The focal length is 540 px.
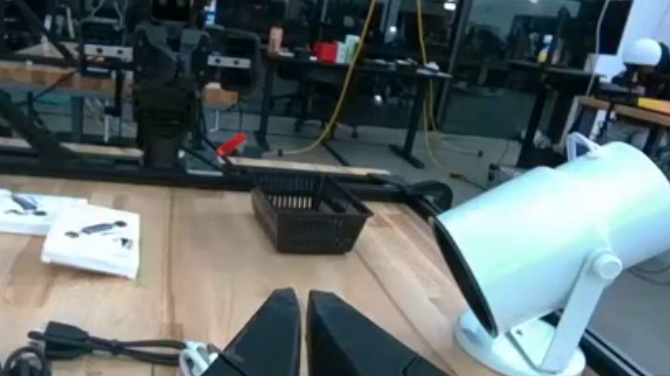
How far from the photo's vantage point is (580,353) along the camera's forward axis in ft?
1.514

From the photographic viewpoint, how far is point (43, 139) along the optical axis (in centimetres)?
68.6

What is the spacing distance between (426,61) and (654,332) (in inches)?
104.32

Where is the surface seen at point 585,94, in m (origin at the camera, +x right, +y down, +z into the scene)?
(1.553, -0.576, 3.678)

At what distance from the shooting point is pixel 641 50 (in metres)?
3.515

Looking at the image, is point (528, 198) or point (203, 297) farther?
point (203, 297)

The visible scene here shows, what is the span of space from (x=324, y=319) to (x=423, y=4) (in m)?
4.637

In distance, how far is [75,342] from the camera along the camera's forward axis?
0.346m

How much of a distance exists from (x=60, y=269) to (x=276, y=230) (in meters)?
0.223

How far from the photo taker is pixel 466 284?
471mm

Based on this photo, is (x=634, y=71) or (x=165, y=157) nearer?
(x=165, y=157)

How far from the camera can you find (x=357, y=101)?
14.370ft

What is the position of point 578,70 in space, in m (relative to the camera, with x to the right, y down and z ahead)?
(1.572, -0.762, 3.832)

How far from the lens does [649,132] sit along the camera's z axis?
3.562 m

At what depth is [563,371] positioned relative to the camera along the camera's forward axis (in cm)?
43.5

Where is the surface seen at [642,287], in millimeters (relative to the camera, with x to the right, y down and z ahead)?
(1563, 521, 2953)

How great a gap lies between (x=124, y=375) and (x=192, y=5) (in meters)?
0.371

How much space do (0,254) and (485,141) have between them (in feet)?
15.319

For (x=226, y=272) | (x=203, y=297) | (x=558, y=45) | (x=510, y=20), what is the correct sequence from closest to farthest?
(x=203, y=297), (x=226, y=272), (x=558, y=45), (x=510, y=20)

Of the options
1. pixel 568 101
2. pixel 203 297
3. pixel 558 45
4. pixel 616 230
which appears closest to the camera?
pixel 616 230

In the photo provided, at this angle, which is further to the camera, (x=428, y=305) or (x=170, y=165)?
(x=170, y=165)

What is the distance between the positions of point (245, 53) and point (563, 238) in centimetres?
37.0

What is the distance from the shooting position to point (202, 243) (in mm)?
572
